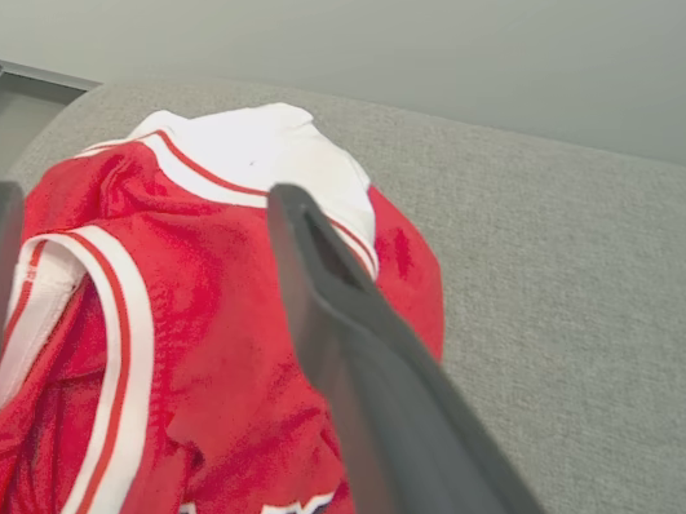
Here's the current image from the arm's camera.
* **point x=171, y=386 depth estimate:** 197 mm.
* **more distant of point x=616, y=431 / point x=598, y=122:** Point x=598, y=122.
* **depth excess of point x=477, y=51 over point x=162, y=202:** 464 mm.
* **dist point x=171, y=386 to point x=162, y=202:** 67 mm.
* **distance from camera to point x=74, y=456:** 229 mm.
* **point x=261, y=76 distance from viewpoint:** 764 mm.
